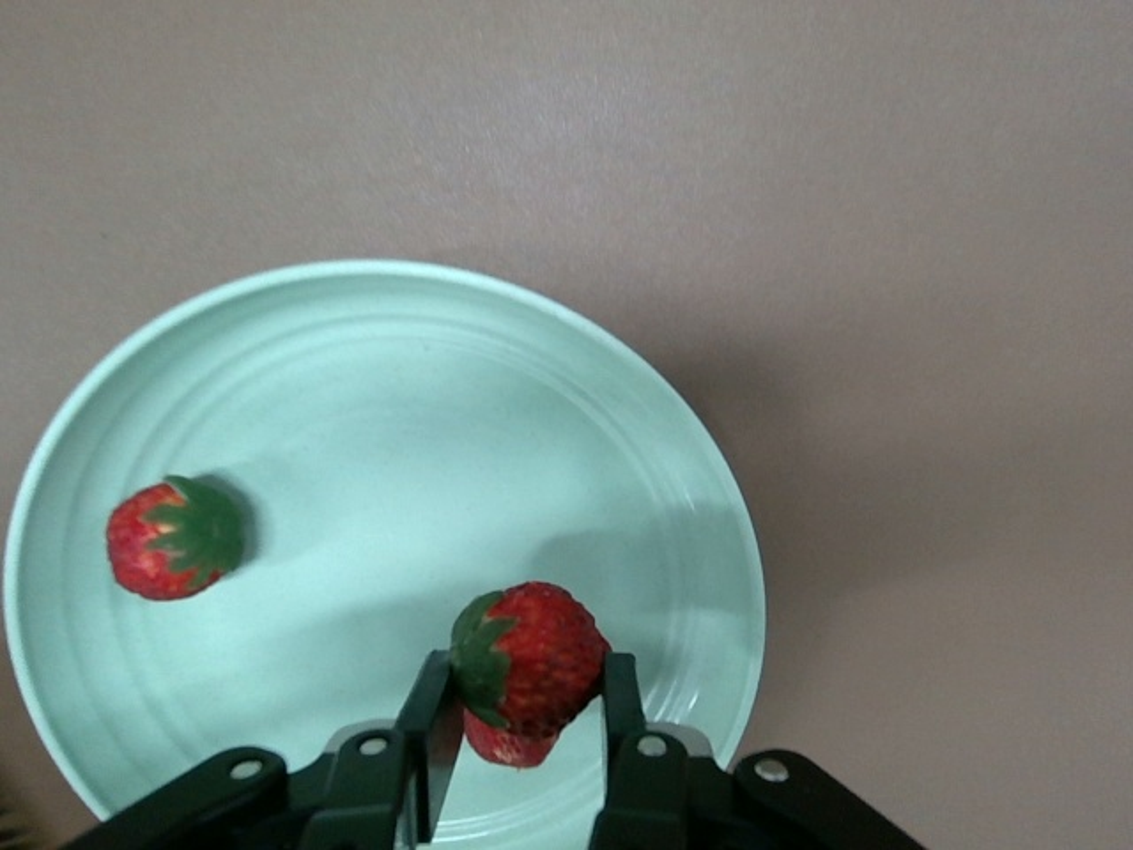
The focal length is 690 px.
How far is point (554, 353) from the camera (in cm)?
17.9
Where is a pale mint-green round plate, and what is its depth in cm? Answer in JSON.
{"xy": [434, 438], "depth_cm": 19.2}
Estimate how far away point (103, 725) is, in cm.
19.4
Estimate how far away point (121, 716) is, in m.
0.197
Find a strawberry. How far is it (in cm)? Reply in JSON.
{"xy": [174, 535], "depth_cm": 17.0}
